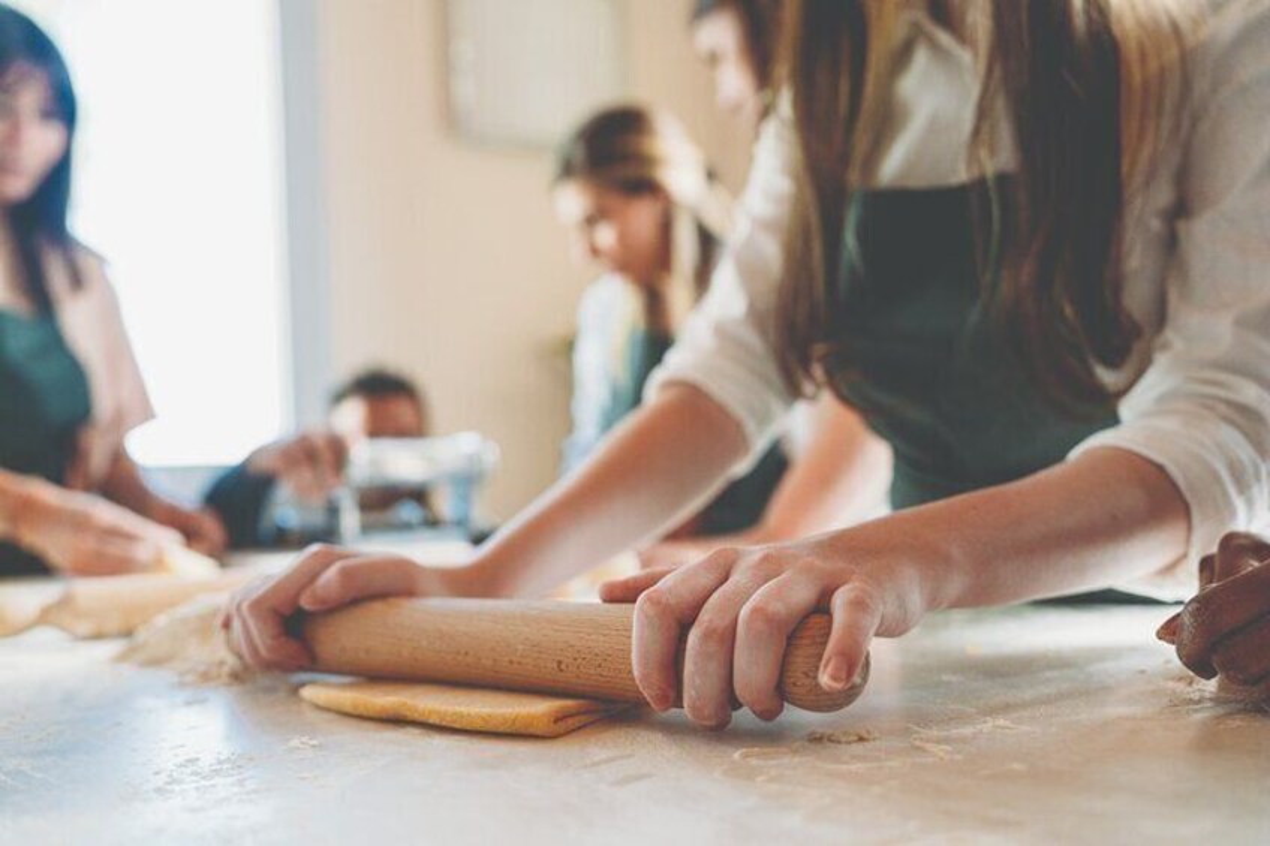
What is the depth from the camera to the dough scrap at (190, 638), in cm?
93.2
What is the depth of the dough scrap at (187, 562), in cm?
155.0
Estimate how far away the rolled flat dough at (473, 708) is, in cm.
68.8
